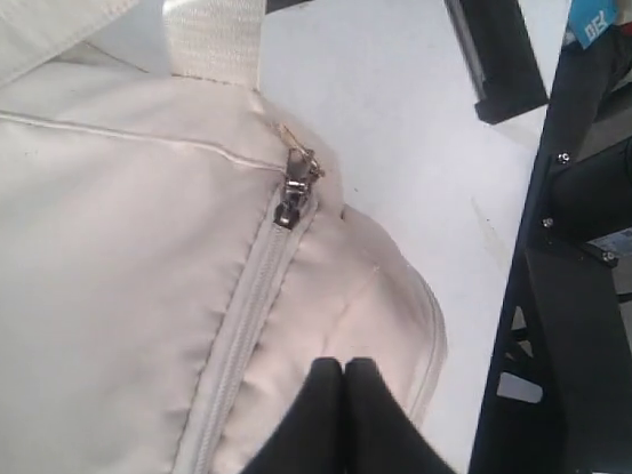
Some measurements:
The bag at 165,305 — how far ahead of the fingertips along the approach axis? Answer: About 153 mm.
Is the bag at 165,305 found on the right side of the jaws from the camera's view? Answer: no
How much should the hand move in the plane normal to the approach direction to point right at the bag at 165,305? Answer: Left by 86 mm, down by 54 mm.
